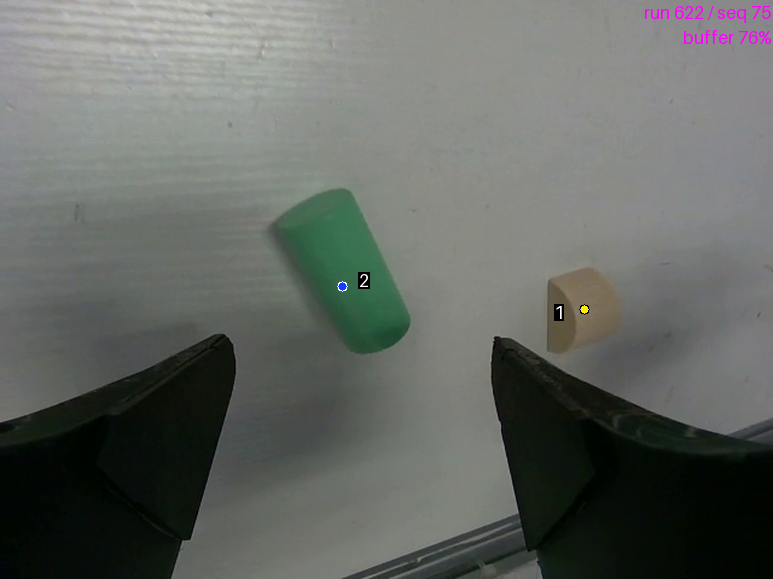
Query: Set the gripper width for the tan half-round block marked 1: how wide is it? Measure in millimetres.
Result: Roughly 37 millimetres
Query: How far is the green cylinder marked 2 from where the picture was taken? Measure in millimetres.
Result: Roughly 175 millimetres
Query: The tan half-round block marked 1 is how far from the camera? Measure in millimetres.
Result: Roughly 242 millimetres
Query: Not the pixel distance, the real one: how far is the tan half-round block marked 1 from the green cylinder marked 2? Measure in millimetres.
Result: Roughly 137 millimetres
